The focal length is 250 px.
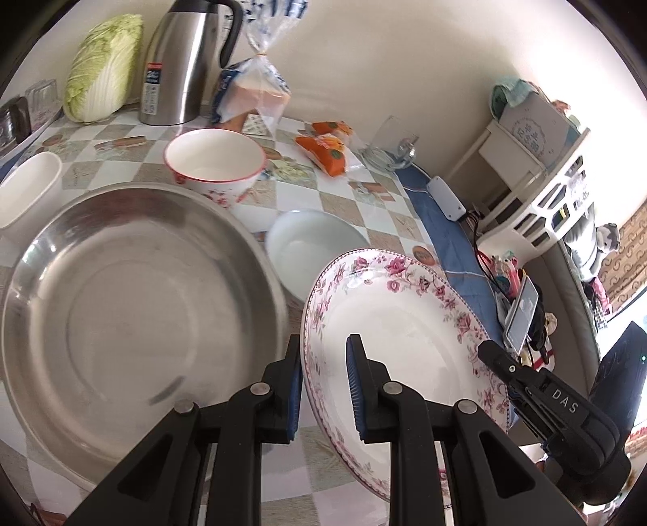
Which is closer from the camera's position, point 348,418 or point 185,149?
point 348,418

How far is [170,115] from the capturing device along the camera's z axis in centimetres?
29.8

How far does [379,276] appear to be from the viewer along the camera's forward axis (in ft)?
0.601

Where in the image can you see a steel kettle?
[182,64]

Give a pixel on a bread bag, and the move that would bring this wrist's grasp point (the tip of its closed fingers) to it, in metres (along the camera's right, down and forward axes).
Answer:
(254, 93), offset (-0.104, -0.318, 0.163)

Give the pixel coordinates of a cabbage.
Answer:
(101, 68)

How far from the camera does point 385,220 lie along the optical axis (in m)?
0.396

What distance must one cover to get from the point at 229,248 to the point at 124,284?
95 mm

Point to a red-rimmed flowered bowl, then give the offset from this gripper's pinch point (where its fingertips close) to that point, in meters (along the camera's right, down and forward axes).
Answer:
[214, 162], offset (-0.140, -0.186, 0.147)

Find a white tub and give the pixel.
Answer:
(28,190)

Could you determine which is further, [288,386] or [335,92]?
[335,92]

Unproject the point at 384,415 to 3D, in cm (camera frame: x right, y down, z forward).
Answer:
(2.0, 4.5, 7.1)

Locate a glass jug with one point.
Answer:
(388,145)

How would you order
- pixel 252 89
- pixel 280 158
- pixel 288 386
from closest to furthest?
pixel 288 386 → pixel 252 89 → pixel 280 158

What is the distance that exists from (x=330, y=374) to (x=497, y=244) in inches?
24.62

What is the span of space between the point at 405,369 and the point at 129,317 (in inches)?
8.23

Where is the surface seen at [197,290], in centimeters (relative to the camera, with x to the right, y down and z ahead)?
(-9.6, 0.9, 17.3)

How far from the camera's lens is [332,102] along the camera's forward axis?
0.469 m

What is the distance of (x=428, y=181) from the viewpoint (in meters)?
0.584

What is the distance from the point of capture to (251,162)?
0.260 meters

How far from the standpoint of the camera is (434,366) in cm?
17.7

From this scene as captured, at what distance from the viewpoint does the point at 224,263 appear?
0.187 meters

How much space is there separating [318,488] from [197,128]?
0.512 m
